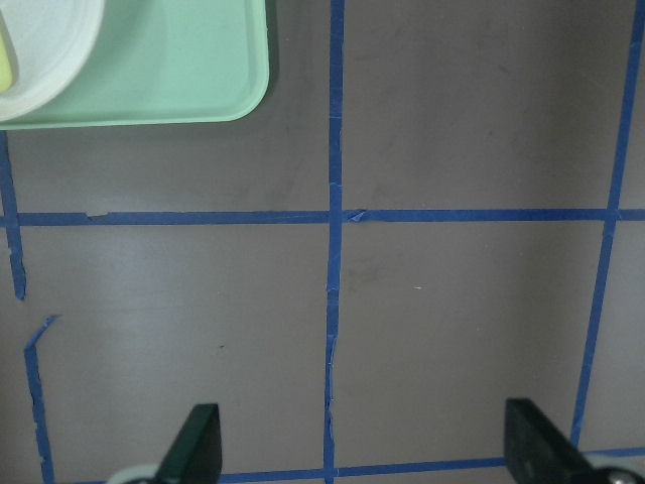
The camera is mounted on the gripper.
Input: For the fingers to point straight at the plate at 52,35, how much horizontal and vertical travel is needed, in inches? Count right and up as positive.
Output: [-7.9, +7.2]
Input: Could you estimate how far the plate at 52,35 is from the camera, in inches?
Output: 12.6
